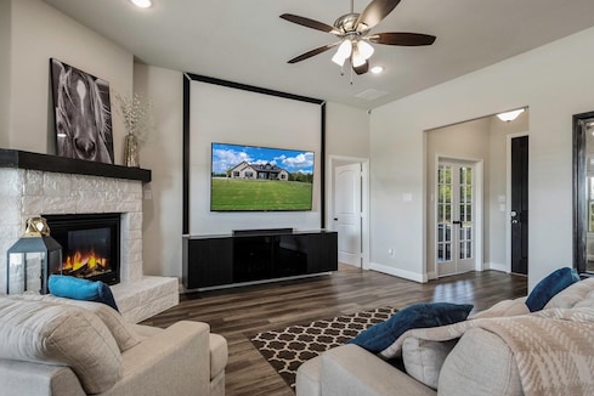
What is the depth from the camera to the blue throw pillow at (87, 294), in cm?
136.0
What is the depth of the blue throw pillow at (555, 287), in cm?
138.8
